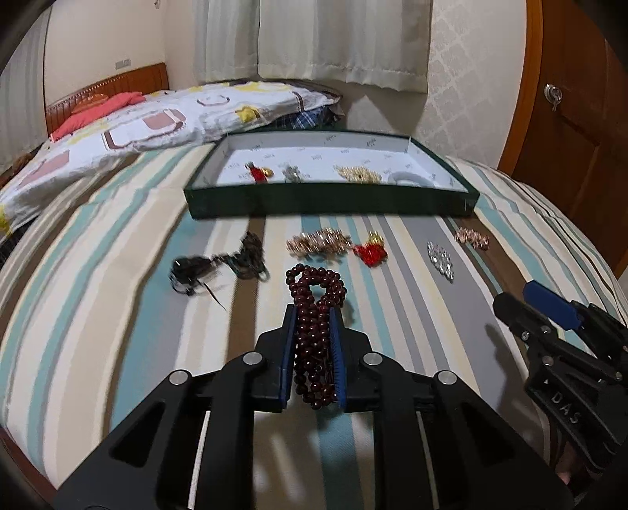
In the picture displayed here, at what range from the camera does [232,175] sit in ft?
0.953

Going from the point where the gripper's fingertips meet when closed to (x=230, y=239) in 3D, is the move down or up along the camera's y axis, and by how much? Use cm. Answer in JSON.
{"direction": "up", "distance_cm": 4.6}

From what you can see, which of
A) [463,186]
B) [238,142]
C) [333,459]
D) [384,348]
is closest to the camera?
[333,459]

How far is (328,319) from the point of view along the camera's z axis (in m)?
0.119

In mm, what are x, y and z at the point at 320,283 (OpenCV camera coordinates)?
(4, 18, 143)

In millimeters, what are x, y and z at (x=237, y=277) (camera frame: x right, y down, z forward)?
(-56, 18, 170)

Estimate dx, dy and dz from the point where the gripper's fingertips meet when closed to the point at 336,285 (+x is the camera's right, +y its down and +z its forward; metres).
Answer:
(0.013, -0.016, 0.010)

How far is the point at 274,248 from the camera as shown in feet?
0.642

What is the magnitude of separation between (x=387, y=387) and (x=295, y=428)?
0.066 meters

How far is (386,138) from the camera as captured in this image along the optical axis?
38.3 cm

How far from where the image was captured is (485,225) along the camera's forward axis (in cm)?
24.8

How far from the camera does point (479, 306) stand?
15.9 centimetres

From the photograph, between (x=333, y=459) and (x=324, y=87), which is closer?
(x=333, y=459)

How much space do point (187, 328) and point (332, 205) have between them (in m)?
0.166

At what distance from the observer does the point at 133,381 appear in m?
0.100

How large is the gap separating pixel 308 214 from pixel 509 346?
0.713ft

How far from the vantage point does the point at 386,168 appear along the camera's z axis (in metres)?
0.336

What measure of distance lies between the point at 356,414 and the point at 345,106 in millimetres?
1103

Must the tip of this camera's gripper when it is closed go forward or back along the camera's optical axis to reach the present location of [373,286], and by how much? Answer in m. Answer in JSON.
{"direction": "forward", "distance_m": 0.041}

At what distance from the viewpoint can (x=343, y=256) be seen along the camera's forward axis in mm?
193

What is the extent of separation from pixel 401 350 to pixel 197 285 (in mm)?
146

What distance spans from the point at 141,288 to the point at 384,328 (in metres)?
0.180

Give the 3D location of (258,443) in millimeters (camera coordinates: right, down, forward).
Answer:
(-27, 94, 89)

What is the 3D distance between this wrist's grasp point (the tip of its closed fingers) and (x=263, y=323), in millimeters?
35

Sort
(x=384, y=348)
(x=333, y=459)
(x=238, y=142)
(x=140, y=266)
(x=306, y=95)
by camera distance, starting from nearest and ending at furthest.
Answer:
(x=333, y=459), (x=384, y=348), (x=140, y=266), (x=238, y=142), (x=306, y=95)

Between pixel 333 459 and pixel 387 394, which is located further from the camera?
pixel 333 459

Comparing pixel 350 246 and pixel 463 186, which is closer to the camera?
pixel 350 246
